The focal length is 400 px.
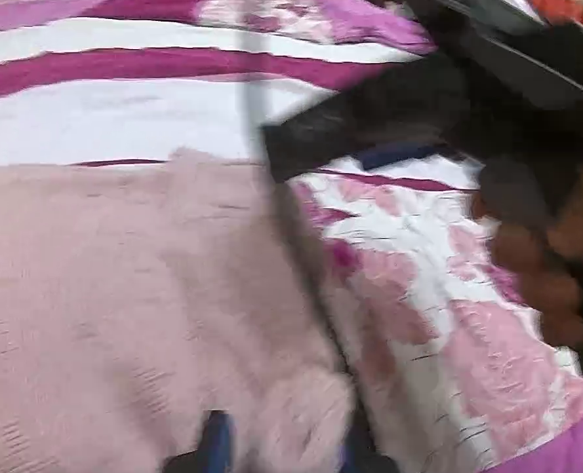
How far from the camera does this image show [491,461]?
19.9 centimetres

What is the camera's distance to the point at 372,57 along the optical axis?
29.79 inches

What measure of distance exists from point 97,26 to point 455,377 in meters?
0.816

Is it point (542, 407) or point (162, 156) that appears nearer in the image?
point (542, 407)

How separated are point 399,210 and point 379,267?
0.089m

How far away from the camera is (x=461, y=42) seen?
9.0 cm

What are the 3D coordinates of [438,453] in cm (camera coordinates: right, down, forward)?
(8.6, 12.0, 19.5)

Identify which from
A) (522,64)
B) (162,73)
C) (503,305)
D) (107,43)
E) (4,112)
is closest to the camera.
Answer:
(522,64)

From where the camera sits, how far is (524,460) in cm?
20.5

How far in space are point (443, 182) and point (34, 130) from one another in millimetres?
433

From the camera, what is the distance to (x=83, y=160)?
0.314 meters

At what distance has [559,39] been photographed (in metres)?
0.077

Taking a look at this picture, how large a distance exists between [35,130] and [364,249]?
331 millimetres

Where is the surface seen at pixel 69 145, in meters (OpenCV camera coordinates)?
(-0.199, -0.093, 0.326)

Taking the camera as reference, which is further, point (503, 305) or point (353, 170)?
point (353, 170)

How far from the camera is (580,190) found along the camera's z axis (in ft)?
0.333

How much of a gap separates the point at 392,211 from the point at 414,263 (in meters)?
0.066

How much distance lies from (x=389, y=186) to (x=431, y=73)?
0.291m

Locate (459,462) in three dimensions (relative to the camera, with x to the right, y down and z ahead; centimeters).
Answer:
(10.1, 12.7, 19.5)

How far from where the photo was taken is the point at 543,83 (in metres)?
0.082

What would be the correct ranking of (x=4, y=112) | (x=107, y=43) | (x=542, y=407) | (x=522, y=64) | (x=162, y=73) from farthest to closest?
(x=107, y=43) > (x=162, y=73) > (x=4, y=112) > (x=542, y=407) > (x=522, y=64)

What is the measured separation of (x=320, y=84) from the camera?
0.586m

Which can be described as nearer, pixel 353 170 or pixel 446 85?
pixel 446 85
